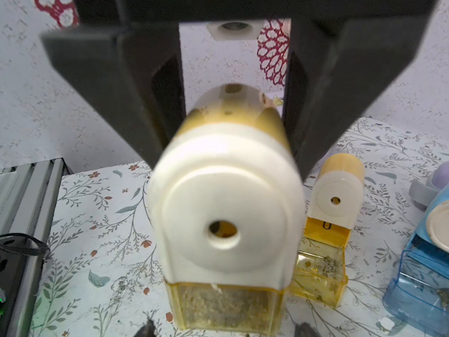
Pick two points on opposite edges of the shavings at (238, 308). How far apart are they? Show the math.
Physical span ≈ 3.8 cm
Opposite edges: (179, 304), (279, 311)
Span in pixels = √((279 − 179)² + (311 − 304)²) = 100 px
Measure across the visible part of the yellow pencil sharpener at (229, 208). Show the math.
Physical span ≈ 4.4 cm
Opposite edges: (148, 203), (305, 213)
Span in pixels = √((305 − 148)² + (213 − 203)²) = 157 px
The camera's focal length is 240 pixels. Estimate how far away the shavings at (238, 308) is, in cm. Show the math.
Distance from the camera = focal length × physical span / span in pixels = 240 × 3.8 / 100 = 9.1 cm
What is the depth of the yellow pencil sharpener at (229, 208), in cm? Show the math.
Distance from the camera = focal length × physical span / span in pixels = 240 × 4.4 / 157 = 6.7 cm
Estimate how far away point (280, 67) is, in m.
0.543
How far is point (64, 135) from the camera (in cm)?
44.0
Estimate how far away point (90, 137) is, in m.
0.457
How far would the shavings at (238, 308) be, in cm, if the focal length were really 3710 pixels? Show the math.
Distance from the camera = focal length × physical span / span in pixels = 3710 × 3.8 / 100 = 141.0 cm
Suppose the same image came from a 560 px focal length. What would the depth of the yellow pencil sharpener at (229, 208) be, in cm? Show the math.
Distance from the camera = focal length × physical span / span in pixels = 560 × 4.4 / 157 = 15.7 cm
